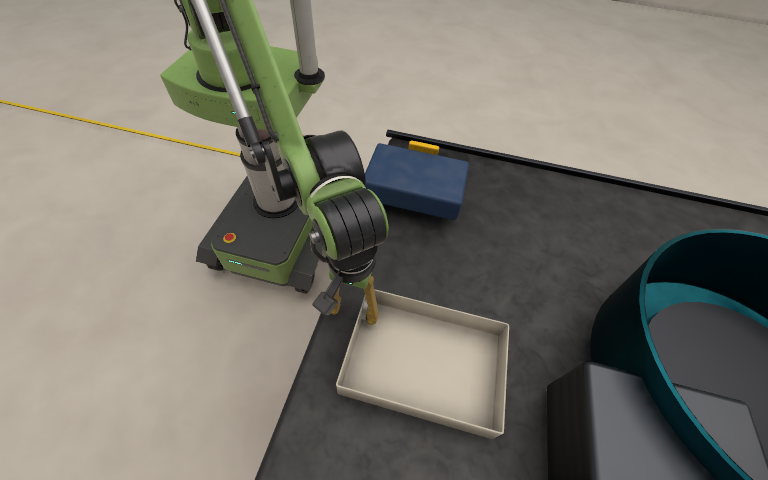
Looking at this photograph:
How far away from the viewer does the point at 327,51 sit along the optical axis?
9.188 feet

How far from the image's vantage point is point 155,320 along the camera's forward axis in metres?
1.445

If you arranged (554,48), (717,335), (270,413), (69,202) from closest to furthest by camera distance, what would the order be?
(717,335) < (270,413) < (69,202) < (554,48)

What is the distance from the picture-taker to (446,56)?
2.855m

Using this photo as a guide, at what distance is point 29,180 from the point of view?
6.067 ft

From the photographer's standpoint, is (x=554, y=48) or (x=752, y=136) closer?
(x=752, y=136)

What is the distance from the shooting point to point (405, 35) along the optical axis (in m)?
3.031

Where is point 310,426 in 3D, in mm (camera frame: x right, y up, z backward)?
(-115, -293, -563)

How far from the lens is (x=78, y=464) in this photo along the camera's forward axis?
45.25 inches

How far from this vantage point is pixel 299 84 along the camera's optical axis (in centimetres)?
104.3

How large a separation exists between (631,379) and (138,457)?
1423 millimetres

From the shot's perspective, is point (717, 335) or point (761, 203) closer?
point (717, 335)

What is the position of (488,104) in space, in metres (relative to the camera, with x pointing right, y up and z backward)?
(0.724, 0.939, -2.485)

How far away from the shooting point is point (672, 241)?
0.590 meters

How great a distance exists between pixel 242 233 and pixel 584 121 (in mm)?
2298

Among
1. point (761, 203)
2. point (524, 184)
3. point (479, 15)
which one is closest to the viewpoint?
point (524, 184)

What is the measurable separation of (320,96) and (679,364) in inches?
93.39

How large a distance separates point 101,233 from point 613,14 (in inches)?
180.77

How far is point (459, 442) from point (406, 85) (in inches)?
97.07

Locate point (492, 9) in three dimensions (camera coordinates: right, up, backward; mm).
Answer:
(1043, 2216, -3448)

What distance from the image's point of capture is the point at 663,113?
253.6 centimetres

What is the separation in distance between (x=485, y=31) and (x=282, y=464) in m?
3.562
